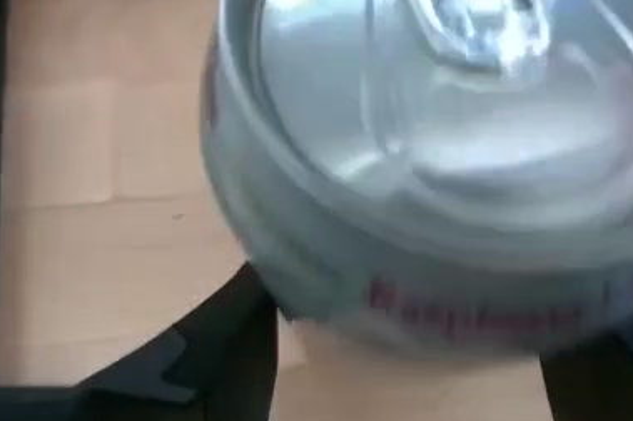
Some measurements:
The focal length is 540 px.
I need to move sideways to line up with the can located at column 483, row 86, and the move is 1.1 centimetres to the right.
